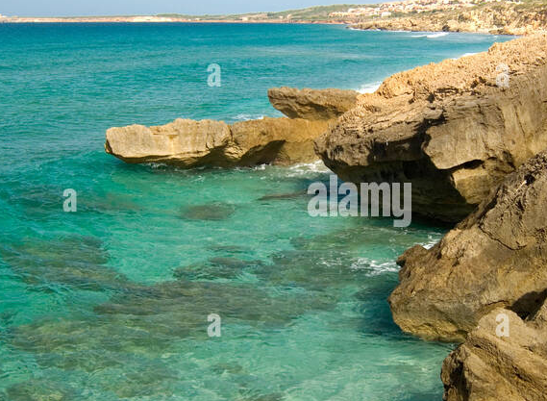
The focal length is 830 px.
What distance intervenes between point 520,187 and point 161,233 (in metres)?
9.05

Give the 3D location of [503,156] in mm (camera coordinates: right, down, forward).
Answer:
(4096, -795, 14477)

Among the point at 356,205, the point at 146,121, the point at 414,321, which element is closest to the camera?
the point at 414,321

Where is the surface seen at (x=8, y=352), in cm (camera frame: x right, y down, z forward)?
(-374, 216, 1207)

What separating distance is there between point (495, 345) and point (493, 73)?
859cm

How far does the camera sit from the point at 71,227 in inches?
736

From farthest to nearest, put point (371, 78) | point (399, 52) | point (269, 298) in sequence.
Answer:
1. point (399, 52)
2. point (371, 78)
3. point (269, 298)

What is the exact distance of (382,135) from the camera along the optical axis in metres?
16.3

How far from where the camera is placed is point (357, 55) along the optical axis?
78797 mm

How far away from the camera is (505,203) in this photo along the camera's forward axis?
1113cm

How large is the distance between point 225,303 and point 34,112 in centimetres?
2581

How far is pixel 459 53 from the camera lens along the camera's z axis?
218 feet

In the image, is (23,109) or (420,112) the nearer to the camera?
(420,112)

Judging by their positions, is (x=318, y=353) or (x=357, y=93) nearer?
(x=318, y=353)

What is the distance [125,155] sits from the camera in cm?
2326

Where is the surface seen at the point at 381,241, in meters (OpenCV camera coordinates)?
(2.19, 0.84, 16.65)

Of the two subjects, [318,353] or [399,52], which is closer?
[318,353]

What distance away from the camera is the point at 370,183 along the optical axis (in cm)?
1794

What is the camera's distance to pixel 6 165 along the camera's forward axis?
24886mm

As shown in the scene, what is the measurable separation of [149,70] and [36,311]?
48840 mm

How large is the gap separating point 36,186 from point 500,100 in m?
12.9

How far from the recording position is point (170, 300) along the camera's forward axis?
546 inches

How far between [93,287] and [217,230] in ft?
13.1
